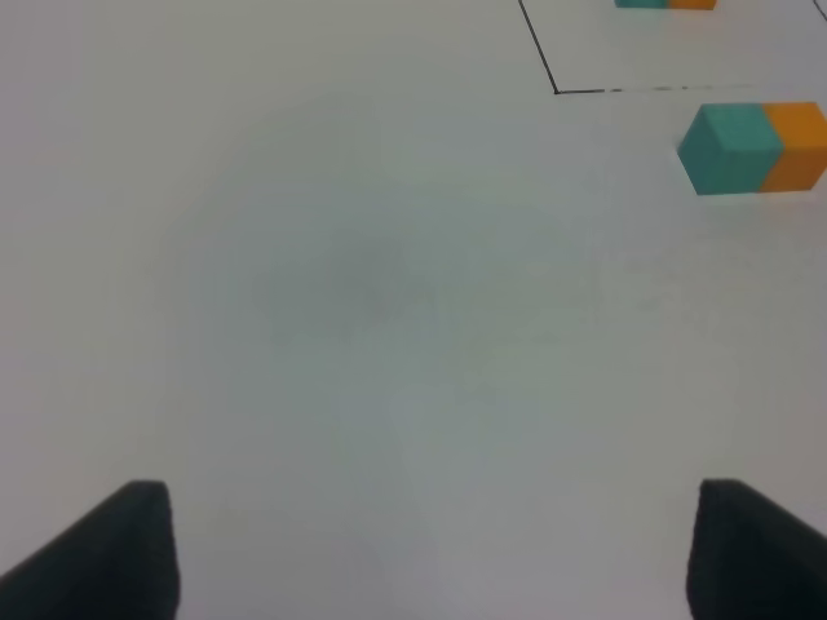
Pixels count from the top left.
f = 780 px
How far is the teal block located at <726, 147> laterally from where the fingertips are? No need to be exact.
Right by 18 centimetres.
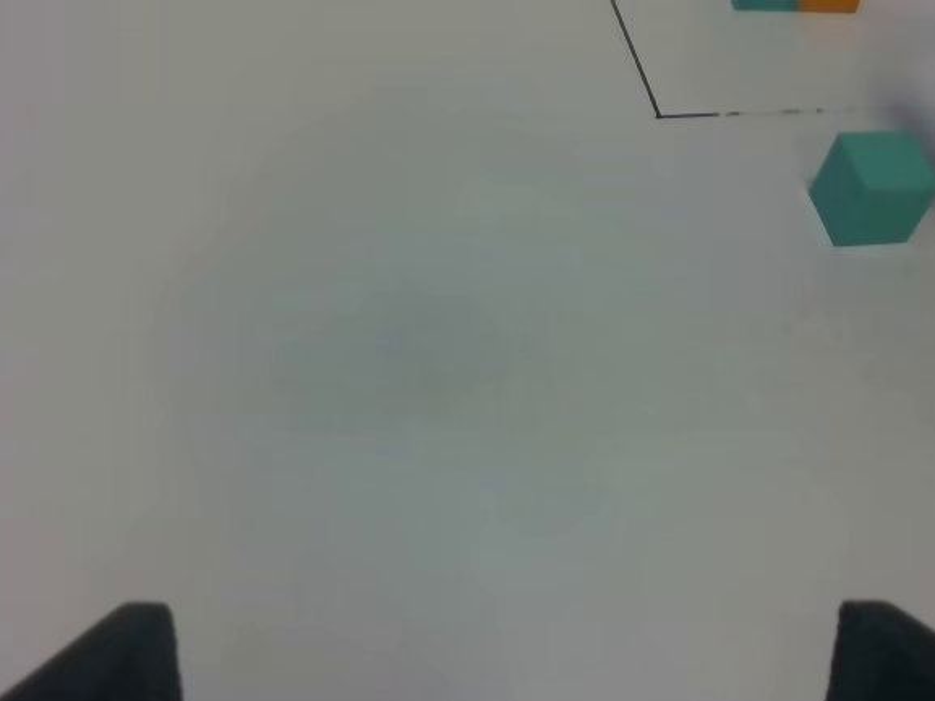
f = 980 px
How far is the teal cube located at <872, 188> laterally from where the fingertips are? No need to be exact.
Right by 18 centimetres.
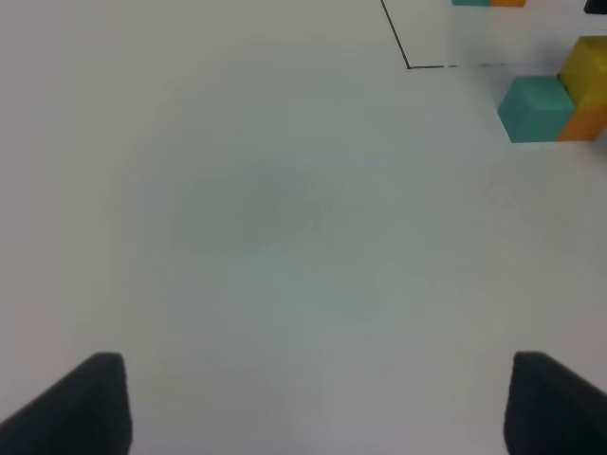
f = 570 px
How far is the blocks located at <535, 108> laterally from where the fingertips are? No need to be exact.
Right by 18 centimetres.
